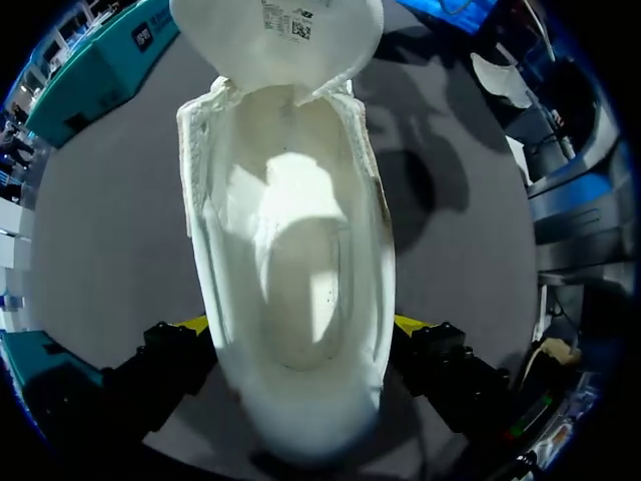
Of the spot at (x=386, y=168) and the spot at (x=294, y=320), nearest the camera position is the spot at (x=294, y=320).
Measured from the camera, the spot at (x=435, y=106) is 20 centimeters away.
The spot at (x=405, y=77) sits 21 centimeters from the camera.
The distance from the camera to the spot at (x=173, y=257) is 15 centimeters.
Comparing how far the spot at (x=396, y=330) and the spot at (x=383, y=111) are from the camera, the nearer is the spot at (x=396, y=330).
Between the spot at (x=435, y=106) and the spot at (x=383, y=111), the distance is 9 centimeters.
